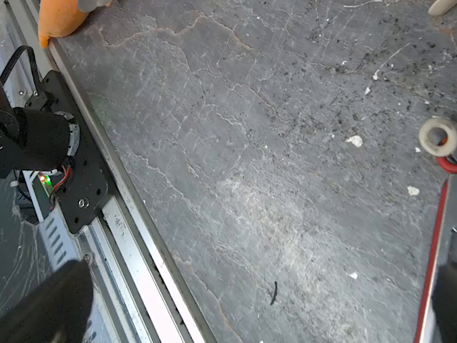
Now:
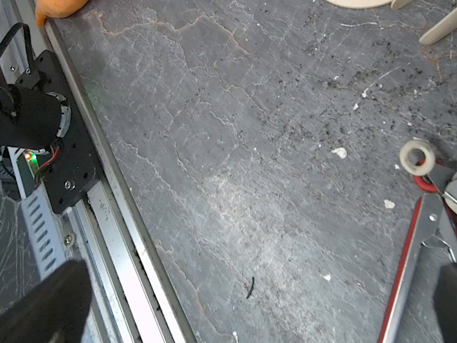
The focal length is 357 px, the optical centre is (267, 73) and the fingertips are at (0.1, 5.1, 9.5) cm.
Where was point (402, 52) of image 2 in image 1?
[411, 27]
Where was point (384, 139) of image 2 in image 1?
[401, 122]
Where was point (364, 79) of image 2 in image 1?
[374, 60]
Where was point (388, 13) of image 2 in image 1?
out of view
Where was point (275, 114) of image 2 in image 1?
[283, 108]
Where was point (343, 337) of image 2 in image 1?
[376, 339]
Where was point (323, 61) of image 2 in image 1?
[328, 47]
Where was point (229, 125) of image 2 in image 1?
[237, 124]
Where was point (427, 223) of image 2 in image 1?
[456, 207]
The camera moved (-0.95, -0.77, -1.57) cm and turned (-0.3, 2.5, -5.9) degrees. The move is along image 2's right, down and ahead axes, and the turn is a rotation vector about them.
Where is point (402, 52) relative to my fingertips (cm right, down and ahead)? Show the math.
Same point in image 1: (411, 27)
Lens distortion: small, but non-square pixels can throw off triangulation
Estimated depth ≈ 30.2 cm
Right of the camera ≈ 11.4 cm
Down from the camera ≈ -1.6 cm
From the fingertips = (right, down, depth) − fingertips = (11.4, -1.6, 30.2) − (0.1, 5.1, 9.5) = (11.3, -6.7, 20.7) cm
Between the fingers? no
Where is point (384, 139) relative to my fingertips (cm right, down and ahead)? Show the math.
Same point in image 1: (401, 122)
Lens distortion: small
Without the rotation = (401, 122) rotated by (0.3, -2.5, 5.9) degrees = (378, 132)
Shift in y = 132 − 139 = -7 px, too small to triangulate
Estimated depth ≈ 28.9 cm
Right of the camera ≈ 9.5 cm
Down from the camera ≈ 5.1 cm
From the fingertips = (right, down, depth) − fingertips = (9.5, 5.1, 28.9) − (0.1, 5.1, 9.5) = (9.4, 0.0, 19.4) cm
Between the fingers? no
